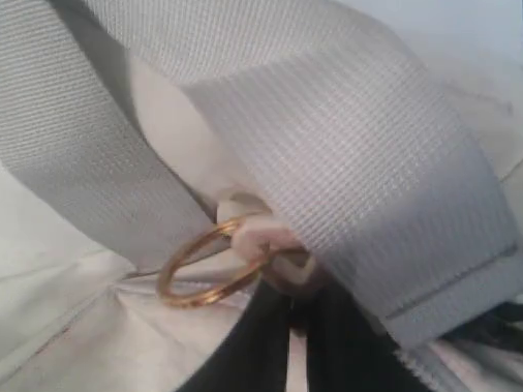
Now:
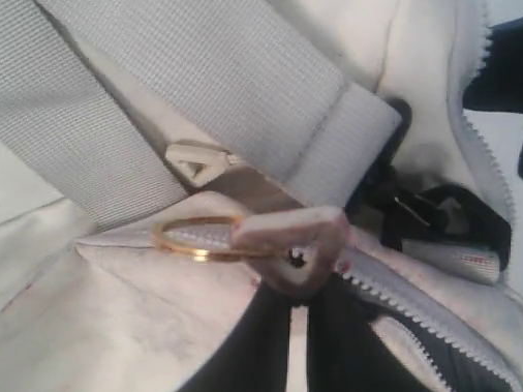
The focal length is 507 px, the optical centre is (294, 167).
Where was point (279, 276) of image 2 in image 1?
on the gripper
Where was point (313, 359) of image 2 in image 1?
on the gripper
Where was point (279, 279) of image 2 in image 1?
on the gripper
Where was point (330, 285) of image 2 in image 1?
on the gripper
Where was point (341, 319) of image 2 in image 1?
on the gripper
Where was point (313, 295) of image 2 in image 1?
on the gripper
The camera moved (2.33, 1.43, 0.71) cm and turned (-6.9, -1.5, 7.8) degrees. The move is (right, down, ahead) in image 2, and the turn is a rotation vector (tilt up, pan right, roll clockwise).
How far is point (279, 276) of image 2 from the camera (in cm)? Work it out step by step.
Match in image 1: it moves with the camera, so can't triangulate
Estimated depth ≈ 10.9 cm
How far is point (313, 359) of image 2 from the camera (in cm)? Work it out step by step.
Match in image 1: it moves with the camera, so can't triangulate
Estimated depth ≈ 9.4 cm
